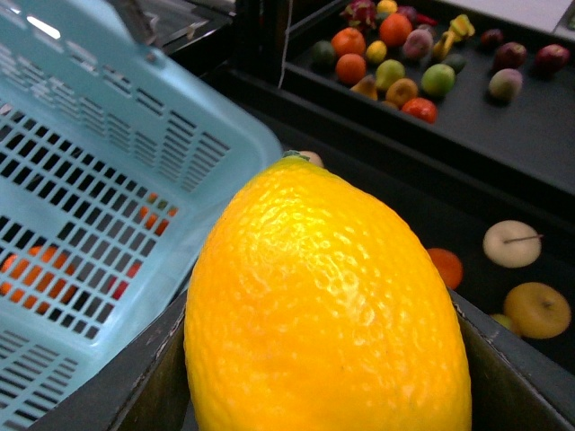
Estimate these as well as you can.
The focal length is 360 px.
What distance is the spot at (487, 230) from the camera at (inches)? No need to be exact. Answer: 27
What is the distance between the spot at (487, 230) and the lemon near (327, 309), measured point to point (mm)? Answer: 741
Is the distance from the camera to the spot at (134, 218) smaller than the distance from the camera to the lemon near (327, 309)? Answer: No
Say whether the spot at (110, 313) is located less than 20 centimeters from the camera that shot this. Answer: No
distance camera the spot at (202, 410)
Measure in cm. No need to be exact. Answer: 7
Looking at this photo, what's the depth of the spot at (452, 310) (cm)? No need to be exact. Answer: 8
